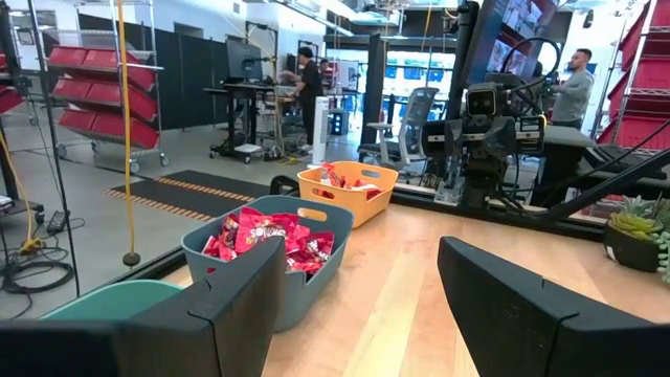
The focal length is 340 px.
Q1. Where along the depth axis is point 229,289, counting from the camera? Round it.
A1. 7 centimeters

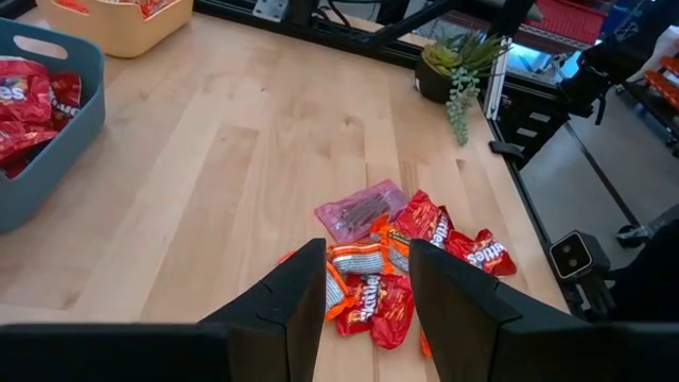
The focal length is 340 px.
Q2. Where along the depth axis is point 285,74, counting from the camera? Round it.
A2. 54 centimeters

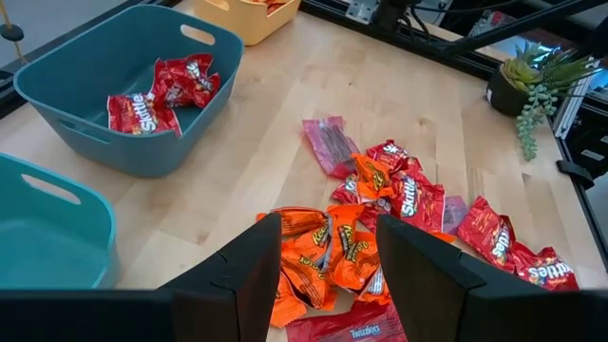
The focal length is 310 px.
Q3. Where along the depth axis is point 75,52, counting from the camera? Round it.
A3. 31 centimeters

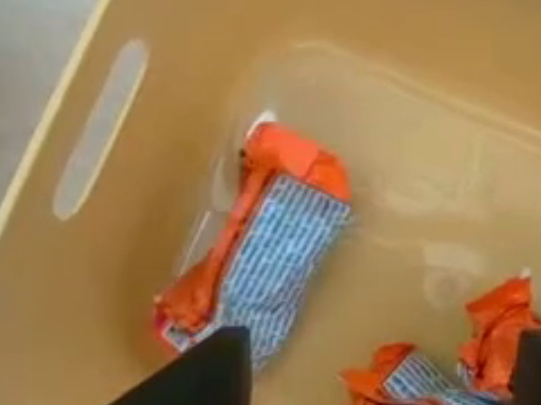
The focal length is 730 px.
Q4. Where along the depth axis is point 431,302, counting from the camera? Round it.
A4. 22 centimeters

